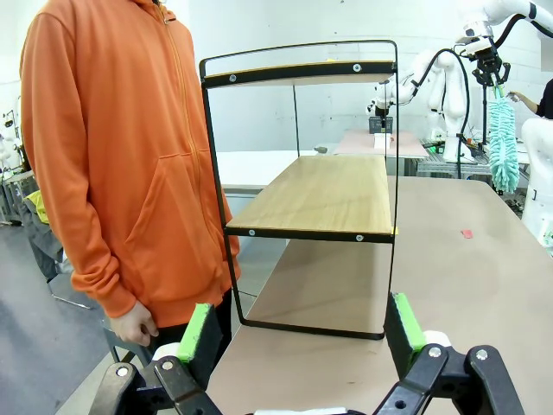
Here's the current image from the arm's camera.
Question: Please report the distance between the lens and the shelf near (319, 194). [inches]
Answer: about 18.1 in

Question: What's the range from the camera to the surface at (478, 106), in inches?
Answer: about 98.0 in

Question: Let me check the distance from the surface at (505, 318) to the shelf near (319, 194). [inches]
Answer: about 14.0 in

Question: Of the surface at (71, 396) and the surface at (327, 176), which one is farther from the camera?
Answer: the surface at (71, 396)

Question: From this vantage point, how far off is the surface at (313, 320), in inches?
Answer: about 17.6 in

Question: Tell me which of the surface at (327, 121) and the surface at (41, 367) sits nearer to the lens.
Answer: the surface at (41, 367)

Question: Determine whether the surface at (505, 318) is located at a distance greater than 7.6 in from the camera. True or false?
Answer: true

